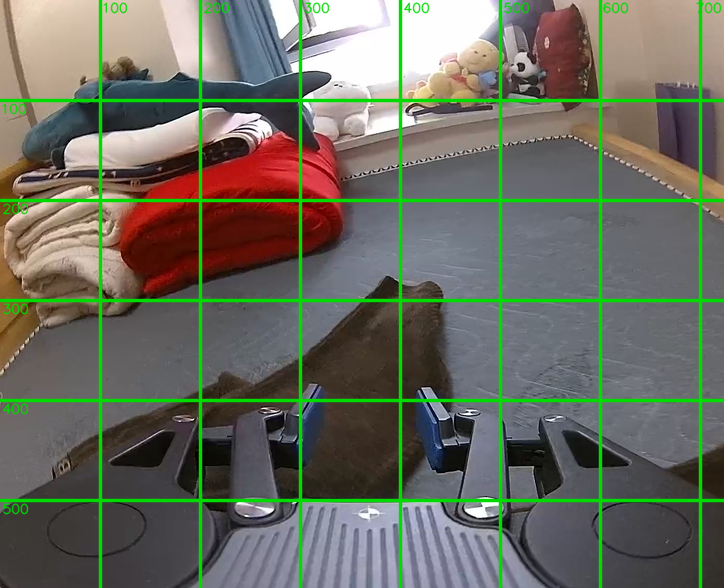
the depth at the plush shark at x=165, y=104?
approximately 93.8 cm
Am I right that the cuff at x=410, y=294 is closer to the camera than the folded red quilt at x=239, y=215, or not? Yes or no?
yes
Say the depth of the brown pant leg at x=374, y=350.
approximately 54.6 cm
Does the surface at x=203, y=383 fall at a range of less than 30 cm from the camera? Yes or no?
no
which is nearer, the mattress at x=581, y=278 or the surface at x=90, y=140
the mattress at x=581, y=278
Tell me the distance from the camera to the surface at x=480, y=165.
approximately 120.3 cm
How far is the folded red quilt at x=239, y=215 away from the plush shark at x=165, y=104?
approximately 48.6 cm
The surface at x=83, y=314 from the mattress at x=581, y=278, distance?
approximately 138.6 cm
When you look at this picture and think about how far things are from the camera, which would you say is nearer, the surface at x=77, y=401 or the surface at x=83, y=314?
the surface at x=77, y=401
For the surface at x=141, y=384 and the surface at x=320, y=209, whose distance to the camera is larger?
the surface at x=320, y=209
